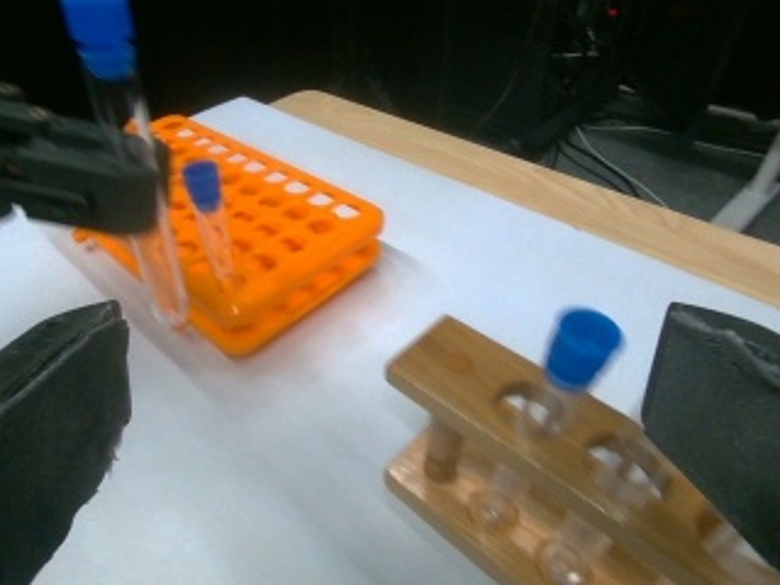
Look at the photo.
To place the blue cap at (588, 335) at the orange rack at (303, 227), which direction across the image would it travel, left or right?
Left.
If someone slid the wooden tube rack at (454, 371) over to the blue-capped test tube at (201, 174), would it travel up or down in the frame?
Up.
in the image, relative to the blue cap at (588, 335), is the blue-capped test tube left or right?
Left.
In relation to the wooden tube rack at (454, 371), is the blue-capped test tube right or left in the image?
Left.
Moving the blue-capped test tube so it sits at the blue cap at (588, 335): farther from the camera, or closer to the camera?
Closer.
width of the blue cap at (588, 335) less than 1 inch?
Yes.
